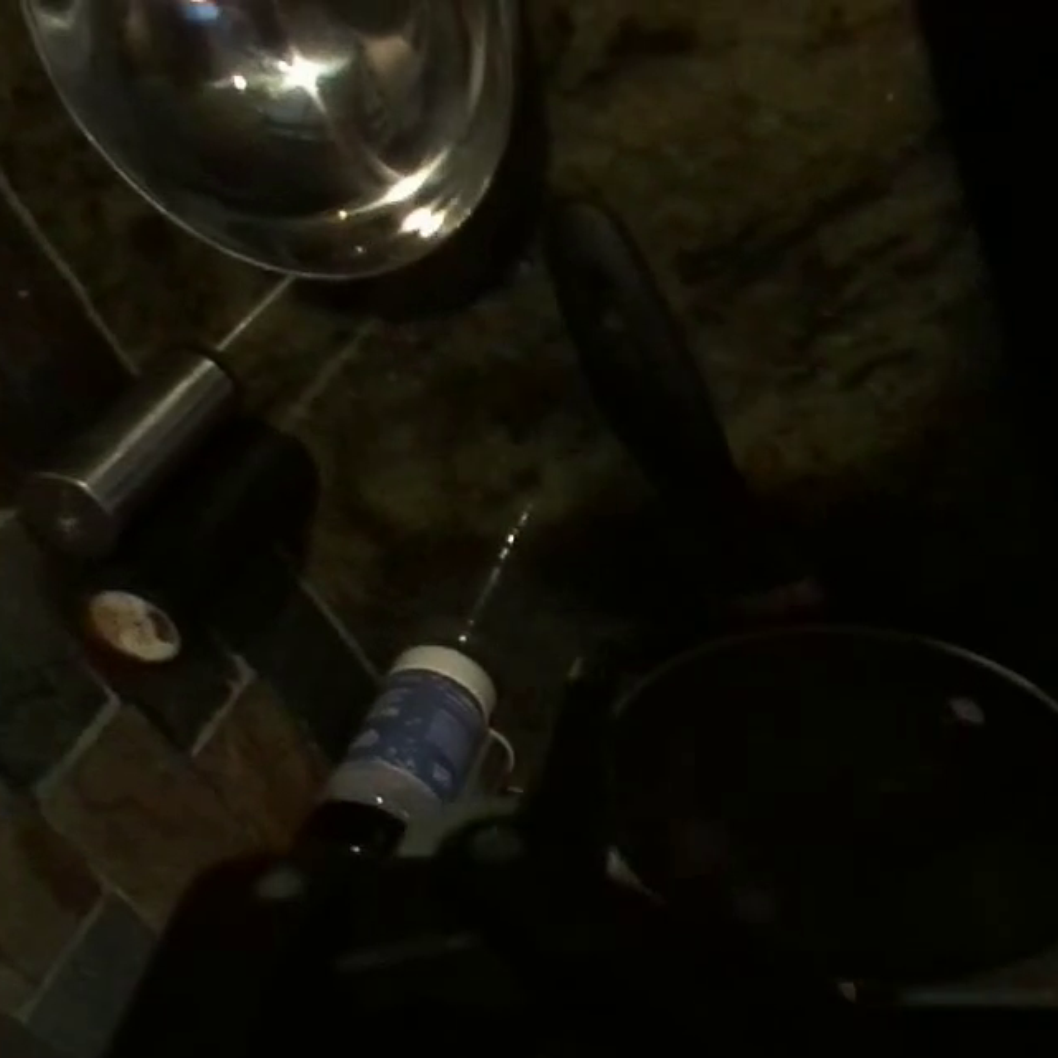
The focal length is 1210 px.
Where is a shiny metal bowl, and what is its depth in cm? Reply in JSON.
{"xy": [299, 132], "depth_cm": 31.9}
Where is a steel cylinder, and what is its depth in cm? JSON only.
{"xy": [134, 454], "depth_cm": 38.4}
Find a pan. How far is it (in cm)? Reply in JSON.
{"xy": [878, 809], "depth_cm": 50.4}
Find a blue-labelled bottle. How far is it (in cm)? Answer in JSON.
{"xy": [416, 733], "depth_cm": 45.6}
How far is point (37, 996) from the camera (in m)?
0.340
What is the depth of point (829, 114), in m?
0.332
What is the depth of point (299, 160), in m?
0.324
